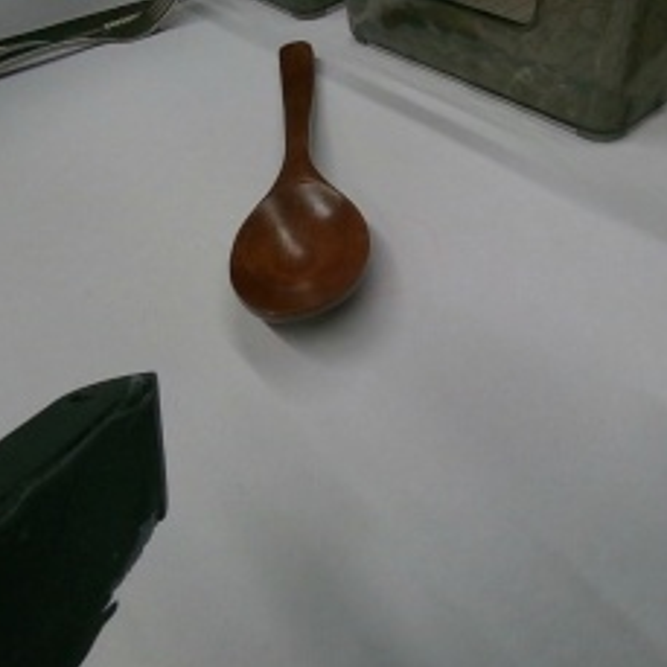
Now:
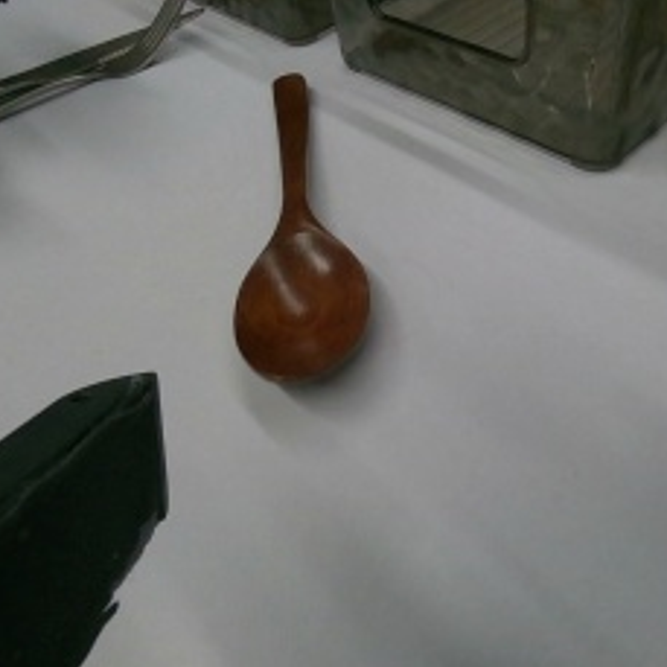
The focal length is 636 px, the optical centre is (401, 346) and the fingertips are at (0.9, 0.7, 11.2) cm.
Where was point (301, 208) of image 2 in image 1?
[303, 162]
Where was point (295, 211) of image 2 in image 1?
[297, 164]
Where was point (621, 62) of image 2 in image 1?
[630, 36]
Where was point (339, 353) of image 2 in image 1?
[335, 295]
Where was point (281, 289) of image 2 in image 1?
[279, 235]
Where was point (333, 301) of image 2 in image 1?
[331, 250]
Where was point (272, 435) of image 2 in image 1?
[262, 376]
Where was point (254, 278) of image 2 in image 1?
[253, 222]
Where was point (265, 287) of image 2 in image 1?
[264, 232]
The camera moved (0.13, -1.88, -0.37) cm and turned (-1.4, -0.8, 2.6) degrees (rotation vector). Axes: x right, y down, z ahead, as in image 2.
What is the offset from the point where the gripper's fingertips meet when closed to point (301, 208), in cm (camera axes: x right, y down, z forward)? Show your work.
Match in image 1: (303, 162)
Lens distortion: small
Corrected for the turn = (303, 162) rotated by (1.4, 0.8, -2.6) degrees = (303, 150)
Disparity in y = 150 − 208 = -58 px
Pixels from centre = 150 − 346 = -196 px
Depth = (focal length × move down − pixels from centre × move ahead) / disparity = (636 × (-1.88) − (-196) × (-0.37)) / (-58) = (-1195.68 − 72.52) / (-58) = -1268.2 / (-58) = 21.9 cm
Right of the camera = (x − centre x) × depth / focal length = (301 − 401) × 21.9 / 636 = -3.4 cm
Down from the camera = (y − centre y) × depth / focal length = (208 − 346) × 21.9 / 636 = -4.8 cm
Offset = (right, down, depth) − fingertips = (-3.4, -4.8, 21.9) − (0.9, 0.7, 11.2) = (-4.3, -5.5, 10.7) cm
If I closed now, would that point be between the fingertips? no
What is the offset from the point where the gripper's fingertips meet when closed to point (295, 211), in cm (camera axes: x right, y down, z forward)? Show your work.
Match in image 1: (297, 164)
Lens distortion: small
Corrected for the turn = (297, 164) rotated by (1.4, 0.8, -2.6) degrees = (297, 152)
Disparity in y = 152 − 211 = -59 px
Pixels from centre = 152 − 346 = -194 px
Depth = (focal length × move down − pixels from centre × move ahead) / disparity = (636 × (-1.88) − (-194) × (-0.37)) / (-59) = (-1195.68 − 71.78) / (-59) = -1267.46 / (-59) = 21.5 cm
Right of the camera = (x − centre x) × depth / focal length = (295 − 401) × 21.5 / 636 = -3.6 cm
Down from the camera = (y − centre y) × depth / focal length = (211 − 346) × 21.5 / 636 = -4.6 cm
Offset = (right, down, depth) − fingertips = (-3.6, -4.6, 21.5) − (0.9, 0.7, 11.2) = (-4.5, -5.3, 10.3) cm
If I closed now, would that point be between the fingertips? no
